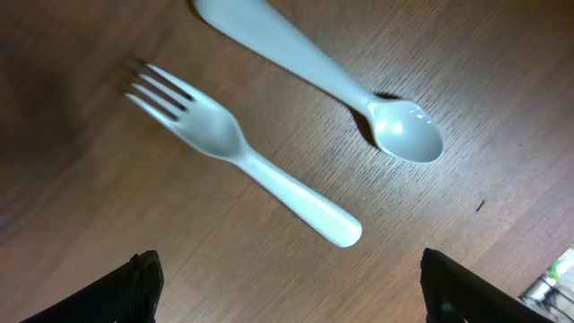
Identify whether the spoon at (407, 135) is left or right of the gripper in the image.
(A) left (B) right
B

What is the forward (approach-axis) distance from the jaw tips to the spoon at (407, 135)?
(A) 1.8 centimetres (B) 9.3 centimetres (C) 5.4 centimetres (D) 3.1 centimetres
B

